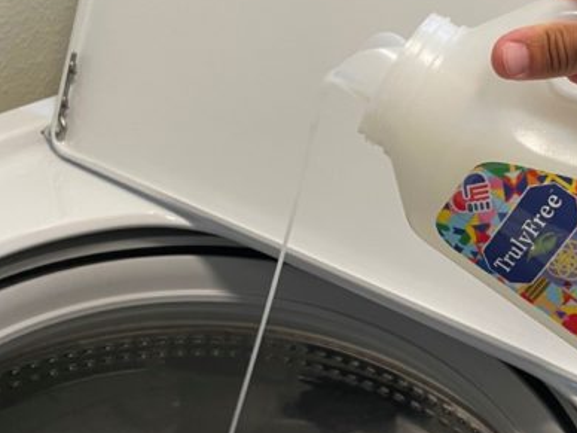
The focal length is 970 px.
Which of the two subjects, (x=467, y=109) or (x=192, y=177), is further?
(x=192, y=177)

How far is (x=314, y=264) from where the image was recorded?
3.09 ft

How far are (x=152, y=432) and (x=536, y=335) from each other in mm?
396

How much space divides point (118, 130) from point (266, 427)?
0.34 metres

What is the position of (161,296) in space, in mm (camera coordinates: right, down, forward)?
(-134, 85, 1057)

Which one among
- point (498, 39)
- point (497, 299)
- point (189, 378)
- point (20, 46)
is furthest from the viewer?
point (20, 46)

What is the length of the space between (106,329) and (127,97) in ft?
0.80

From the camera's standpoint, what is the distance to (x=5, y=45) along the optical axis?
1220 millimetres

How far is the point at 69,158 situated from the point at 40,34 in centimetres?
29

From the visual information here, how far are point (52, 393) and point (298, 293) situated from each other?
0.27 m

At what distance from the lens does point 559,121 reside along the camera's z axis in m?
0.64

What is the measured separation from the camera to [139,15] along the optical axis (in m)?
1.00

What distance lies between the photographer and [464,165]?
25.6 inches

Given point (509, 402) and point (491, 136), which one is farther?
point (509, 402)

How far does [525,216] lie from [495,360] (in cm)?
35

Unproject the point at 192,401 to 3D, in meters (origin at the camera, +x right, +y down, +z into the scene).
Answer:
(-0.10, 0.19, 1.03)

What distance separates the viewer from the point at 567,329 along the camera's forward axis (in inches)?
27.4

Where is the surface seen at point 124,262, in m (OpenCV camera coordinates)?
(-0.17, 0.05, 1.03)

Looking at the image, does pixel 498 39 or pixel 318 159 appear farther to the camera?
pixel 318 159

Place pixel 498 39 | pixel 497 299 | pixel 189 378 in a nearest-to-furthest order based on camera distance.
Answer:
pixel 498 39 → pixel 497 299 → pixel 189 378

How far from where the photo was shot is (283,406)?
1.05 m

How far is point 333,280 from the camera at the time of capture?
0.95 m

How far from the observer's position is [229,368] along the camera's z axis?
1.06 metres
